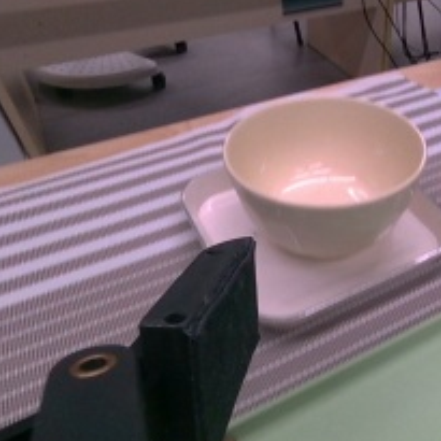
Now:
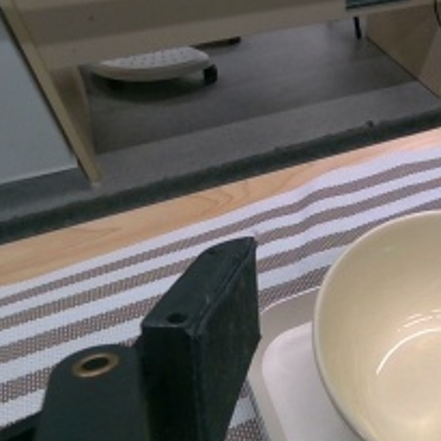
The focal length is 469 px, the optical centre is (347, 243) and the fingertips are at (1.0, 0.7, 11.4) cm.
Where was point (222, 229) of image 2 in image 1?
[169, 145]
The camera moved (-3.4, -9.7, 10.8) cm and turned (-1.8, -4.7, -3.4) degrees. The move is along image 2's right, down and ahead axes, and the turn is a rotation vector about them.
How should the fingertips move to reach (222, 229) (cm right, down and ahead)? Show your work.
In image 1: (169, 145)
Lens distortion: small
Without the rotation = (169, 145) rotated by (1.8, 4.7, 3.4) degrees = (217, 123)
Shift in y = 123 - 229 = -106 px
Pixels from centre = 123 - 243 = -120 px
Depth = (focal length * move down - pixels from centre * move ahead) / shift = (469 * (-9.7) - (-120) * 10.8) / (-106) = (-4549.3 - (-1296)) / (-106) = -3253.3 / (-106) = 30.7 cm
Right of the camera = (x - centre x) * depth / focal length = (222 - 347) * 30.7 / 469 = -8.2 cm
Down from the camera = (y - centre y) * depth / focal length = (229 - 243) * 30.7 / 469 = -0.9 cm
From the fingertips = (right, down, depth) - fingertips = (-8.2, -0.9, 30.7) - (1.0, 0.7, 11.4) = (-9.2, -1.6, 19.3) cm
Is that point where the fingertips would close? no
